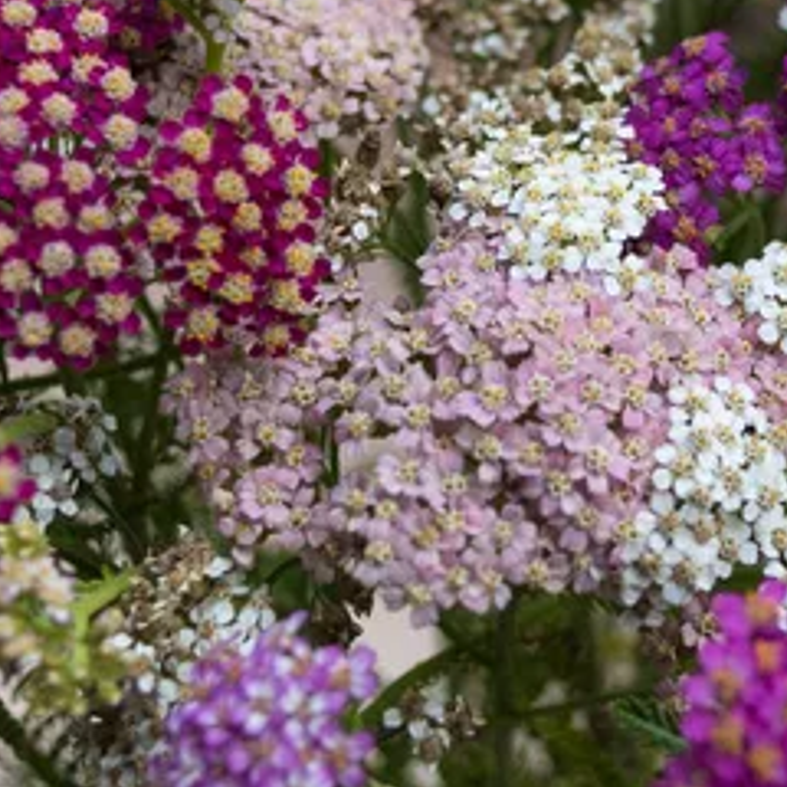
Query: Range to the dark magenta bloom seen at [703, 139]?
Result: Depth: 43.4 centimetres.
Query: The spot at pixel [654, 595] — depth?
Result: Looks like 39.5 centimetres.
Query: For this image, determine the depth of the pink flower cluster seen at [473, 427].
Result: Somewhere near 39.5 centimetres.
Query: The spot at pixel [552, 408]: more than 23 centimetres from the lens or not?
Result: Yep.
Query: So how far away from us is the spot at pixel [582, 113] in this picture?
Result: About 44.1 centimetres.
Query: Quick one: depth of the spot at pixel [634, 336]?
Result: I'd say 40.4 centimetres.
